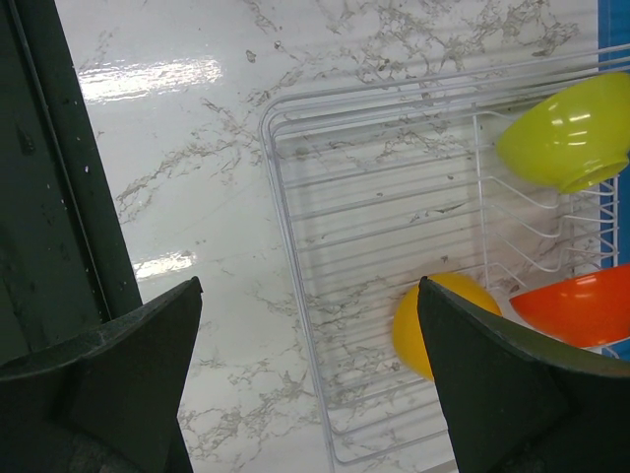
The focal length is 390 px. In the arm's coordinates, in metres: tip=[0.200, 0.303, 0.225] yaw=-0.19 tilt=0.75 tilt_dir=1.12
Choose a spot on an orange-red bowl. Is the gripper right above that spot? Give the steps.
Orange-red bowl: at (583, 310)
Going straight down, the gripper lands at: (255, 228)
Gap right in the image ~ 0.257 m
Gap up in the image ~ -0.065 m
Image right, in the arm's axes = (cos(yaw), sin(yaw)) = (cos(-0.19), sin(-0.19)) = (0.982, -0.189)
Image up, in the arm's axes = (-sin(yaw), cos(yaw)) = (0.189, 0.982)
Move = gap right * image right + gap up * image up = 0.257 * (0.982, -0.189) + (-0.065) * (0.189, 0.982) = (0.240, -0.112) m
Target = tip + move = (0.200, 0.303) + (0.240, -0.112) = (0.440, 0.191) m
Distance to move = sqrt(0.240**2 + (-0.112)**2) = 0.265 m
Lined up (within 0.02 m)? 0.265 >= 0.02, so no
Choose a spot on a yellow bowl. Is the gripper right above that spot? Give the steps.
Yellow bowl: at (567, 145)
Going straight down, the gripper lands at: (255, 228)
Gap right in the image ~ 0.231 m
Gap up in the image ~ 0.069 m
Image right, in the arm's axes = (cos(yaw), sin(yaw)) = (cos(-0.19), sin(-0.19)) = (0.982, -0.189)
Image up, in the arm's axes = (-sin(yaw), cos(yaw)) = (0.189, 0.982)
Move = gap right * image right + gap up * image up = 0.231 * (0.982, -0.189) + 0.069 * (0.189, 0.982) = (0.240, 0.024) m
Target = tip + move = (0.200, 0.303) + (0.240, 0.024) = (0.440, 0.327) m
Distance to move = sqrt(0.240**2 + 0.024**2) = 0.241 m
Lined up (within 0.02 m)? 0.241 >= 0.02, so no
